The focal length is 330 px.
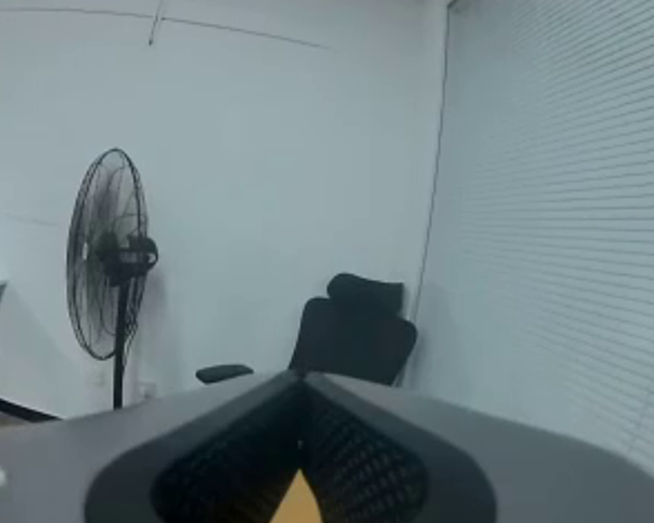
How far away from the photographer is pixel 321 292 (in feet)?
5.243

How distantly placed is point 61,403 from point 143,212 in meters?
1.129

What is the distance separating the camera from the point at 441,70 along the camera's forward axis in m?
1.357

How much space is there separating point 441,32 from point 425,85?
269 millimetres

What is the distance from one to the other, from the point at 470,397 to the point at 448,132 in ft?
3.340

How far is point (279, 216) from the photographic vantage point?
1509 millimetres

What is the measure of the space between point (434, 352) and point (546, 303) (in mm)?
557

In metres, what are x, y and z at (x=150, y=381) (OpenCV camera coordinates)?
(-0.826, 0.593, 1.459)

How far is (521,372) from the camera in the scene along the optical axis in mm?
850

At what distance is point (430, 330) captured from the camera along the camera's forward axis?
1.340m

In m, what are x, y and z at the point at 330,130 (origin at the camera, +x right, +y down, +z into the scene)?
(0.022, -0.621, 1.514)

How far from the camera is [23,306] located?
127.9 cm

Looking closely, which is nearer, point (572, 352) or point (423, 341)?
point (572, 352)

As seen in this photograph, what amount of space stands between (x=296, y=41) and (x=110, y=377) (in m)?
1.881

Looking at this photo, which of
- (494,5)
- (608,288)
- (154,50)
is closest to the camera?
(608,288)

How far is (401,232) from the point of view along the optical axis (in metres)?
1.656

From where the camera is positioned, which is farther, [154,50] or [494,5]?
[154,50]

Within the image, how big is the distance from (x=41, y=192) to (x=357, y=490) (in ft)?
5.895

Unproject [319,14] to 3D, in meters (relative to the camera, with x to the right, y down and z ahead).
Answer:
(-0.021, -1.240, 1.424)

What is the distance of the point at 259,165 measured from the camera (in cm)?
145.7

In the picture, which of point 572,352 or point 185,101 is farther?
point 185,101

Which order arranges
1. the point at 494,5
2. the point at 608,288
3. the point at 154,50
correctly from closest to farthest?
the point at 608,288, the point at 494,5, the point at 154,50

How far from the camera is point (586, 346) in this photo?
0.669 m
